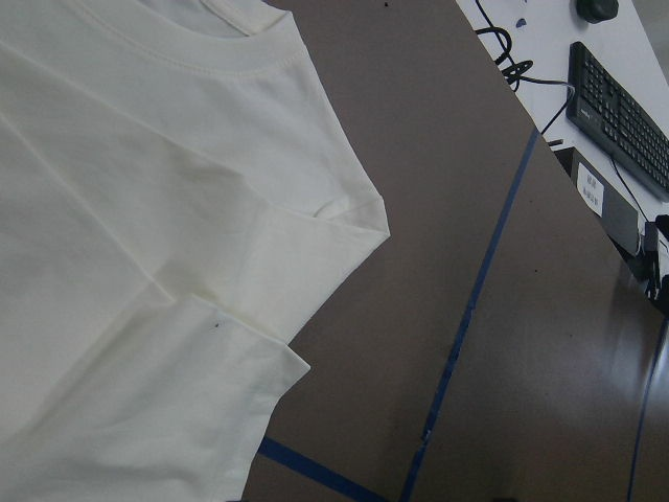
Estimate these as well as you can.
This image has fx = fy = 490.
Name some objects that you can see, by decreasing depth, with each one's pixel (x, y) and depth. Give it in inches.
- black keyboard: [599, 107], 32.4 in
- white t-shirt: [182, 188], 10.5 in

